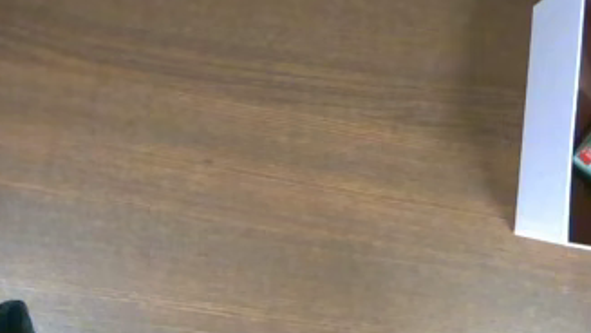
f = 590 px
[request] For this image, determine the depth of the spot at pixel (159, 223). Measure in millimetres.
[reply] 473
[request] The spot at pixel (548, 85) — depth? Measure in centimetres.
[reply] 42.4
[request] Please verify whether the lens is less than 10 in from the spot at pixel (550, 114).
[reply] No
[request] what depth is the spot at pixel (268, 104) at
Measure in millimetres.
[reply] 475
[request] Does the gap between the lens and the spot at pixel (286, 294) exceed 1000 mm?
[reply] No
